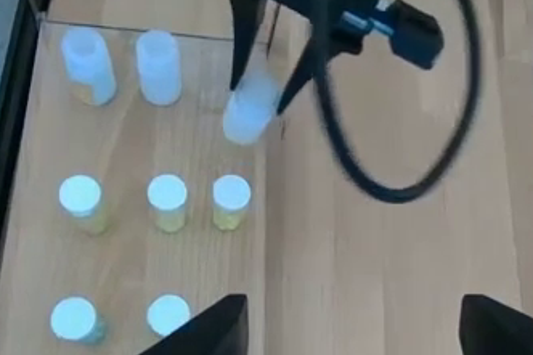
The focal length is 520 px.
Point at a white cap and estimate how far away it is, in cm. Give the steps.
Location: (169, 309)
Edge pixels: (149, 325), (185, 301)
Size in pixels = √((185 - 149)² + (325 - 301)²) = 43 px
True size ≈ 2.7 cm
Distance = focal length · true size / size in pixels = 520 · 2.7 / 43 = 32.7 cm
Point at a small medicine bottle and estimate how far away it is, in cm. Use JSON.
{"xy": [81, 196], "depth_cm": 34.5}
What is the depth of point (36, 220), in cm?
39.4
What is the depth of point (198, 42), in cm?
47.1
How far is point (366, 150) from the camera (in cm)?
52.2
